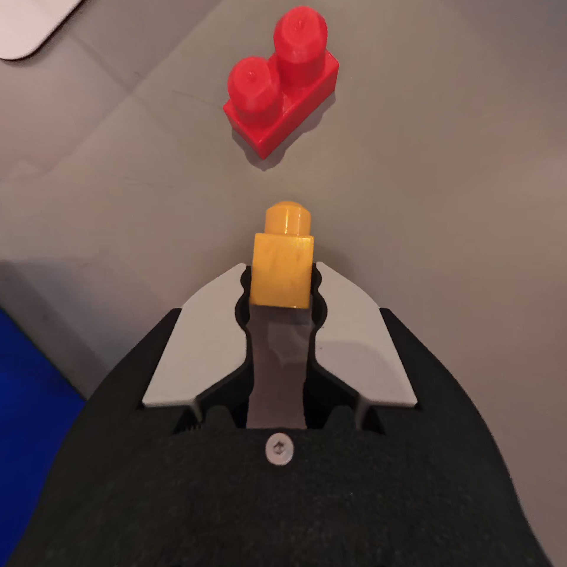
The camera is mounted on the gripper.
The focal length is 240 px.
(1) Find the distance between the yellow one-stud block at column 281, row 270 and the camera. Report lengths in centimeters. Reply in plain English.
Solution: The yellow one-stud block at column 281, row 270 has a depth from the camera of 12.3 cm.
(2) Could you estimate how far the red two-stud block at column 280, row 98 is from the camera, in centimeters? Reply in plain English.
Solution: The red two-stud block at column 280, row 98 has a depth from the camera of 12.6 cm.
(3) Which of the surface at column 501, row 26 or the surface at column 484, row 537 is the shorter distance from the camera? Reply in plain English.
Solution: Checking the surface at column 501, row 26 against the surface at column 484, row 537, the one with less depth is the surface at column 484, row 537.
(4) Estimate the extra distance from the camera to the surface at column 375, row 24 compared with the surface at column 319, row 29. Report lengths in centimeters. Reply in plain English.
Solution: The depth offset of the surface at column 375, row 24 relative to the surface at column 319, row 29 is 3.3 cm.
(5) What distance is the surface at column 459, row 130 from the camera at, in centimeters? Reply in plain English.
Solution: The distance between the lens and the surface at column 459, row 130 is 14.5 cm.
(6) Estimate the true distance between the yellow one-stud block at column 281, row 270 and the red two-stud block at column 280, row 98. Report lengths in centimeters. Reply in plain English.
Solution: A straight line from the yellow one-stud block at column 281, row 270 to the red two-stud block at column 280, row 98 would be 9.1 cm long.
